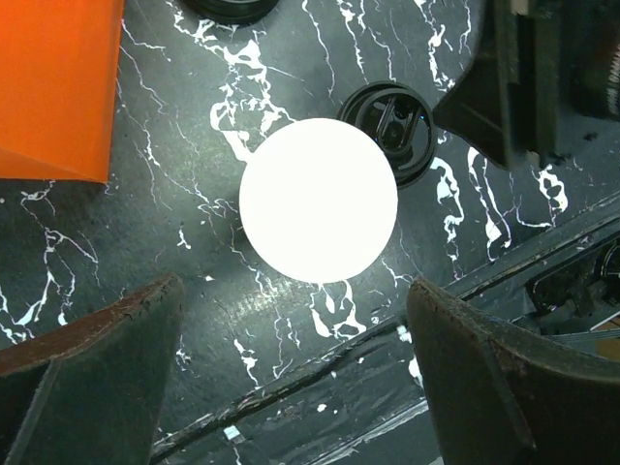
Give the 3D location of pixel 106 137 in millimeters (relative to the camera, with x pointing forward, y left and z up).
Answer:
(277, 137, 64)

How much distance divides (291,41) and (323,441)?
328mm

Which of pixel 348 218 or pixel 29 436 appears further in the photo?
pixel 348 218

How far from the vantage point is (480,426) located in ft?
0.302

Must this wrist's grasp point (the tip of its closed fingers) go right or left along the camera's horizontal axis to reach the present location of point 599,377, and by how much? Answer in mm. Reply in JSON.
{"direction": "right", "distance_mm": 49}

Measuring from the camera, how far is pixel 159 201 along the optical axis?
1.012 feet

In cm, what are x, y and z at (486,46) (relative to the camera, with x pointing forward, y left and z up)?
(20.4, -8.6, 9.0)

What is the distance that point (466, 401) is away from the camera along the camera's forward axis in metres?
0.099

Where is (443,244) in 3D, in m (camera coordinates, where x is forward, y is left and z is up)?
(0.369, -0.117, -0.011)

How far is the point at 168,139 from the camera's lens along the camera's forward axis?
0.309 meters

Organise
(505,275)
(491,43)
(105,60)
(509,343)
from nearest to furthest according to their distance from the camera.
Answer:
(509,343), (491,43), (105,60), (505,275)

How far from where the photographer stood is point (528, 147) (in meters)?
0.219

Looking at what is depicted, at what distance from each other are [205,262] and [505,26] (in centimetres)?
24.0

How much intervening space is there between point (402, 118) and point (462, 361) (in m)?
0.277

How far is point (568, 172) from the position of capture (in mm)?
401

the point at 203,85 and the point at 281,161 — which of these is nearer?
the point at 281,161

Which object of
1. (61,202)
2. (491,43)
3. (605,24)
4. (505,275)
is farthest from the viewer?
(505,275)

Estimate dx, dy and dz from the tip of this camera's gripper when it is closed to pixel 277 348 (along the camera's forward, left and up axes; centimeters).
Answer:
(18.5, 2.0, -7.4)

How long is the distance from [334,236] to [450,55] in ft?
0.777

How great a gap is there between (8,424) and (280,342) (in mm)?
282

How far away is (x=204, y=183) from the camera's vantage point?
316 mm

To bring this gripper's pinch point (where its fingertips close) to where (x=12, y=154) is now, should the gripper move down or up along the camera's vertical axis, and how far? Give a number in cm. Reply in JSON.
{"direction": "up", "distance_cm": 4.9}

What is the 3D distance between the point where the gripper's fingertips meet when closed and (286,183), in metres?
0.083

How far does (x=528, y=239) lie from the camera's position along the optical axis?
392 millimetres

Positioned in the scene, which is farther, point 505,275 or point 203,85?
point 505,275

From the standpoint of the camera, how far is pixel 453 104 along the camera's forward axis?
0.846 ft

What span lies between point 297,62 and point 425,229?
0.572ft
